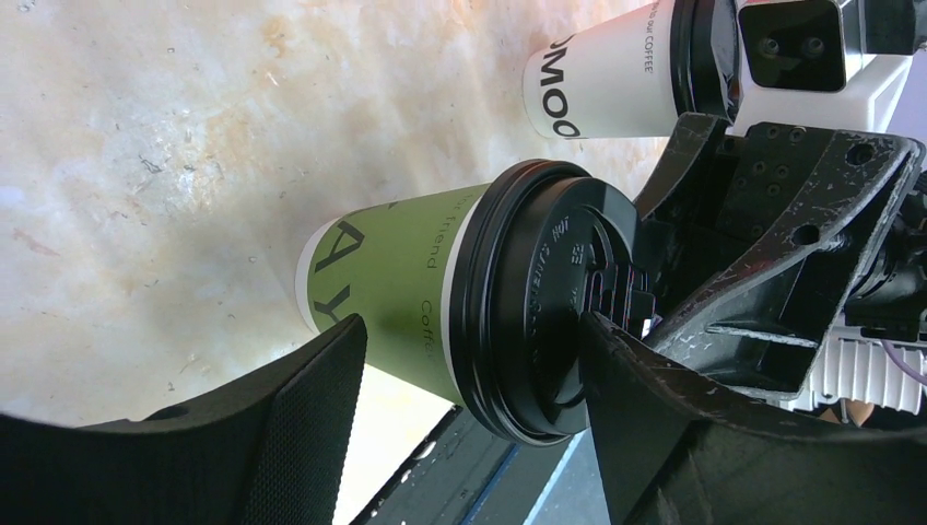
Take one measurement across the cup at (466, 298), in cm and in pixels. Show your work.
Physical size ≈ 7.8 cm
Edge pixels: (418, 386), (543, 159)
Apparent size = √((543 - 418)² + (386 - 159)²) = 259 px
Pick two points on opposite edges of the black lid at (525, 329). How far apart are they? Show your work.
Physical size ≈ 8.2 cm
Edge pixels: (499, 434), (568, 163)
Apparent size = √((568 - 499)² + (434 - 163)²) = 280 px
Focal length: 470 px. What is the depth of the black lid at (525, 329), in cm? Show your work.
Distance = focal length · physical size / apparent size = 470 · 8.2 / 280 = 13.8 cm
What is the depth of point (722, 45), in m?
0.26
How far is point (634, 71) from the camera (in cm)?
26.5
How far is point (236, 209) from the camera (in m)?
0.18
